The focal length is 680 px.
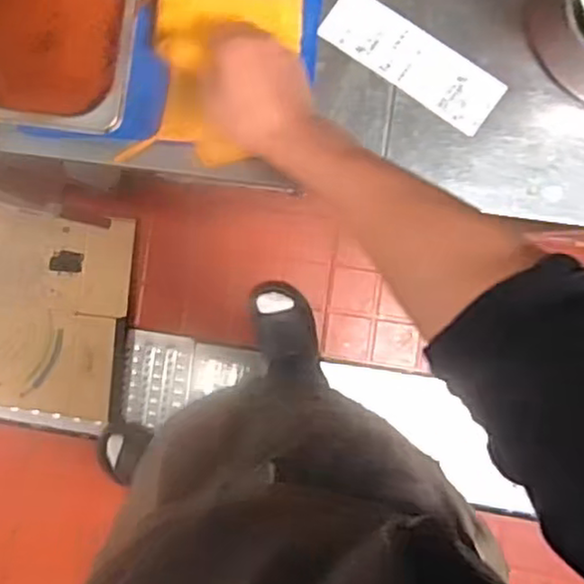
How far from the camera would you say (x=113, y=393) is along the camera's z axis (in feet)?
4.810

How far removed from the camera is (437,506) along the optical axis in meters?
0.549

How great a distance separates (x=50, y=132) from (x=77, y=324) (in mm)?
859

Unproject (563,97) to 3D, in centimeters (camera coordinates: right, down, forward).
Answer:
(24.6, -18.3, 66.6)

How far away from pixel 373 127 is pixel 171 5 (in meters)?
0.225

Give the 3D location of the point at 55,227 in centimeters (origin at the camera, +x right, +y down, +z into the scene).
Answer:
(-52.1, -14.1, 142.2)

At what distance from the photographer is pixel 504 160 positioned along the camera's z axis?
67.0 centimetres

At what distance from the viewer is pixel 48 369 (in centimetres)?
145.9

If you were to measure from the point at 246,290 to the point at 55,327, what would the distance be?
43.0cm

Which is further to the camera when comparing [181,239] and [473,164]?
[181,239]

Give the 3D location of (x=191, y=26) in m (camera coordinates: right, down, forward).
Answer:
(-0.093, -0.244, 0.596)

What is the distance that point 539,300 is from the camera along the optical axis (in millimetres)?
395

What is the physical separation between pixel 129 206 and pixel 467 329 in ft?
3.687

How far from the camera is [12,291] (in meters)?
1.451

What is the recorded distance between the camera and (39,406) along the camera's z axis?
146.1cm

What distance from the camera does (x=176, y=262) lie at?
1463 mm

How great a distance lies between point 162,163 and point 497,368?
38.5 centimetres

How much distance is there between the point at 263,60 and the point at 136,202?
37.63 inches

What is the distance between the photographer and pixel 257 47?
20.92 inches
